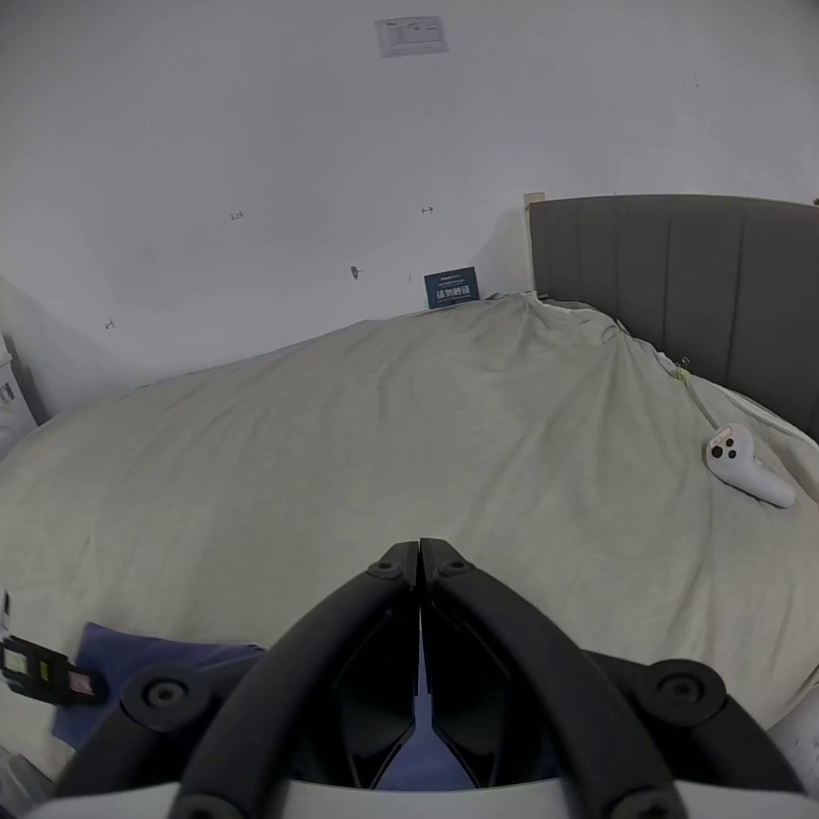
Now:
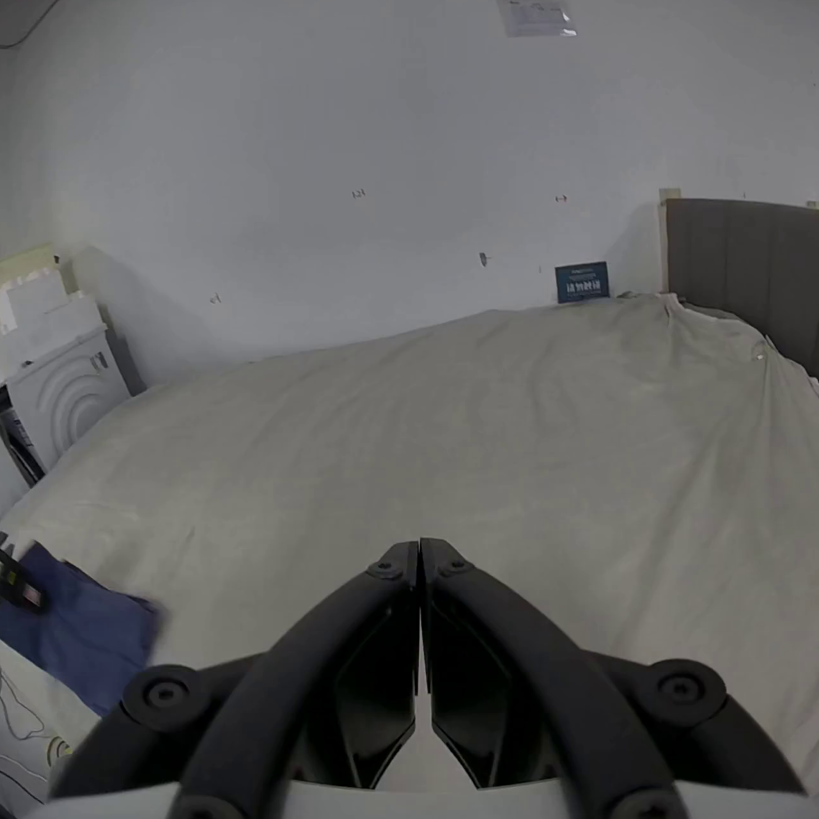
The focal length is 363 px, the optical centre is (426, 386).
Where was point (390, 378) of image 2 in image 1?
[262, 390]
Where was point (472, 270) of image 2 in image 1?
[343, 283]
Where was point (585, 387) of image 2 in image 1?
[430, 382]
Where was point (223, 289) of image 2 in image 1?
[116, 315]
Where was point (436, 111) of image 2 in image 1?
[310, 133]
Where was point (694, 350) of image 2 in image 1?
[543, 340]
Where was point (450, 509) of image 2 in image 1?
[293, 498]
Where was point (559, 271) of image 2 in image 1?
[429, 279]
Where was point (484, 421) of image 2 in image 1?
[334, 419]
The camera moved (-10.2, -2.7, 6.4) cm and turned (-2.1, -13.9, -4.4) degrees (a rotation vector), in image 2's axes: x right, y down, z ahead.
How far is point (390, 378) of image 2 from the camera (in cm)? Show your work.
Match in image 1: (262, 390)
Lens distortion: too large to triangulate
Depth ≈ 80.3 cm
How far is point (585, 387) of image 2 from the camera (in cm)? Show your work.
Match in image 1: (430, 382)
Lens distortion: too large to triangulate
Depth ≈ 58.6 cm
